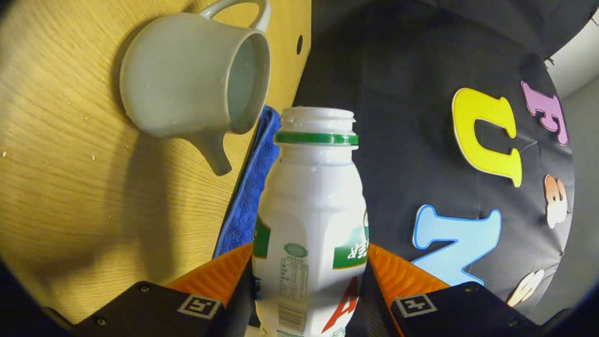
Question: Along the viewing direction, how far away is the white bottle @ (310, 234)?
Answer: The camera's distance to the white bottle @ (310, 234) comes out to 3.5 inches.

Question: Which one is deeper in the image, the spot at (389, 285) or the spot at (488, 74)?
Answer: Comparing the spot at (488, 74) with the spot at (389, 285), the object at greater depth is the spot at (488, 74).

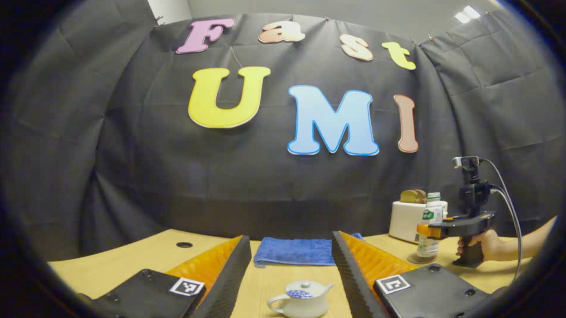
Question: Along the viewing direction, how far away is the blue towel @ (294, 249)?
Answer: The camera's distance to the blue towel @ (294, 249) comes out to 21.0 inches.

Question: Which one is deeper in the image, the spot at (276, 171) or the spot at (380, 72)?
Answer: Comparing the spot at (380, 72) with the spot at (276, 171), the object at greater depth is the spot at (380, 72).

